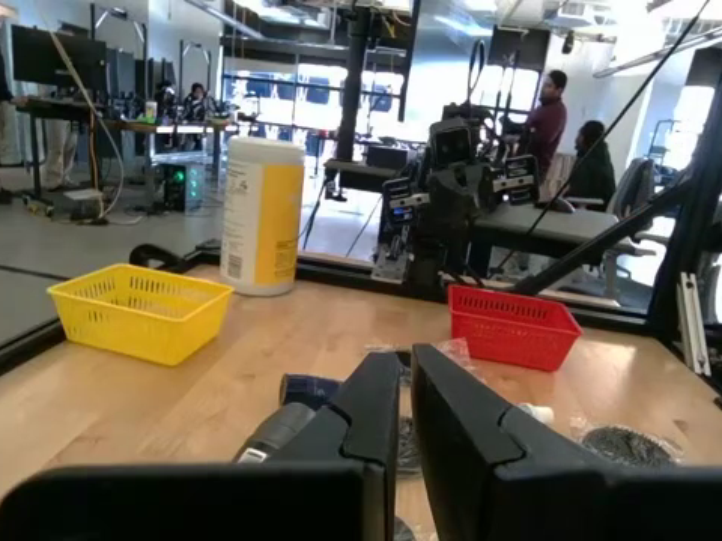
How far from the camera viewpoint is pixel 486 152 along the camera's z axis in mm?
606

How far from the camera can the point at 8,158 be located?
3849 mm

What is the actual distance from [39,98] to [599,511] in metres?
4.35

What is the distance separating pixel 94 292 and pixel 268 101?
13.235 feet

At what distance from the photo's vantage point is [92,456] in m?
0.34

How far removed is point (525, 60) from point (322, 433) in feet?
15.39

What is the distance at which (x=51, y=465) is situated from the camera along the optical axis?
329mm

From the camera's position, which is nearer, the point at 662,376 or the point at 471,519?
the point at 471,519

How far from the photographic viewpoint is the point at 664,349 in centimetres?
69.2

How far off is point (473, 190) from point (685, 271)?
389 millimetres

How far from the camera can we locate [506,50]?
4110 mm

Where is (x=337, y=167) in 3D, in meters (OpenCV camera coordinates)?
(-0.062, -0.273, 1.295)

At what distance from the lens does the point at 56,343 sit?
1.589 feet

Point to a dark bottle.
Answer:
(292, 424)

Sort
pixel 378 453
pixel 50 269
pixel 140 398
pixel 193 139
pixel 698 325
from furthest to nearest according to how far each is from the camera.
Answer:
pixel 193 139 → pixel 50 269 → pixel 698 325 → pixel 140 398 → pixel 378 453

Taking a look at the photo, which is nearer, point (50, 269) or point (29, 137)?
point (50, 269)

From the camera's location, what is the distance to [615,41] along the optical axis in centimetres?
419.5

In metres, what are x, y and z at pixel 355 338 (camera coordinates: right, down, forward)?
(-0.007, 0.083, 0.594)
